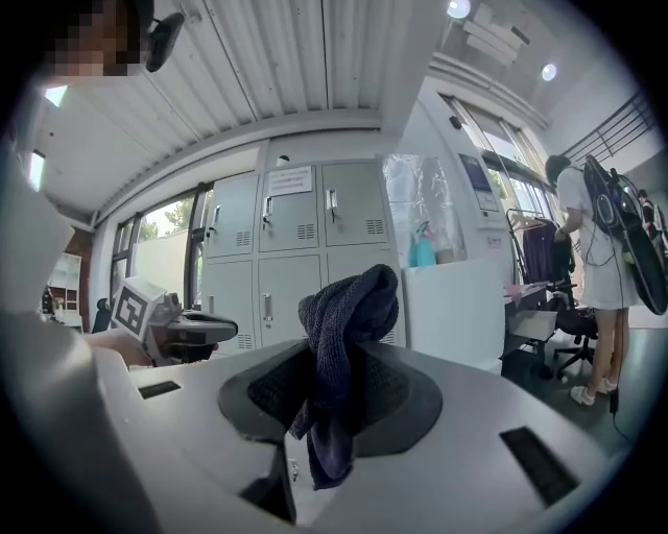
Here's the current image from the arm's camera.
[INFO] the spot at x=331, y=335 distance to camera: 85 millimetres
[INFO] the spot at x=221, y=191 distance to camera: 703 millimetres
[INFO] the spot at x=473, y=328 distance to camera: 521 millimetres
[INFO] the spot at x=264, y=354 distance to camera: 76 millimetres
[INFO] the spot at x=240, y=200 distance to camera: 689 millimetres
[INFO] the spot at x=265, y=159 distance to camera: 1235 millimetres
